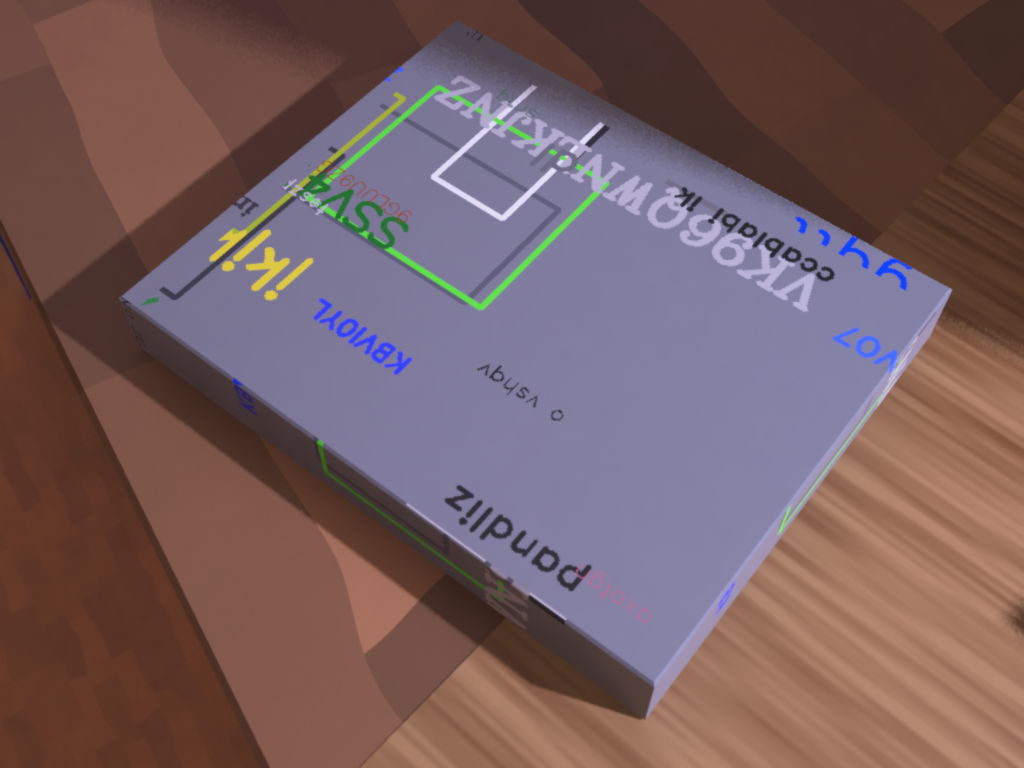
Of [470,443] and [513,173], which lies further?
[513,173]

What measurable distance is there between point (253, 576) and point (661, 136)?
0.592 feet

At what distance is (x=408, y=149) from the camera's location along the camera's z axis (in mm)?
385

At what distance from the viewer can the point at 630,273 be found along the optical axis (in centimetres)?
35.9

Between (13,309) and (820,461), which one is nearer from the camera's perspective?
(820,461)

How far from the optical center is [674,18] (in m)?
0.456

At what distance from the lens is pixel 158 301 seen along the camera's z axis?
1.154 ft

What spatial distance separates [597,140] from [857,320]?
98mm

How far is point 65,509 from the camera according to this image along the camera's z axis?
1.241 meters

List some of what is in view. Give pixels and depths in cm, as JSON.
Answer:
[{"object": "box", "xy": [542, 348], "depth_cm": 34.4}]

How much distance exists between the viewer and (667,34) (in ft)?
1.480

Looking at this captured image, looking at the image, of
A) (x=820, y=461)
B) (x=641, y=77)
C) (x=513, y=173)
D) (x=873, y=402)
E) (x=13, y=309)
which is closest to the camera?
(x=820, y=461)

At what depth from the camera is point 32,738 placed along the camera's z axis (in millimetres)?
1114

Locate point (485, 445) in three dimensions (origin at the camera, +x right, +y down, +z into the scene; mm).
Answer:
(-7, 16, 327)

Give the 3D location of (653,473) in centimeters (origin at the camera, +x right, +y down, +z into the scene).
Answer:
(3.6, 2.3, 32.2)

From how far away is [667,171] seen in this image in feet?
1.249

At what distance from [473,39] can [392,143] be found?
2.09 inches

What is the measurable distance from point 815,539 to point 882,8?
0.223m
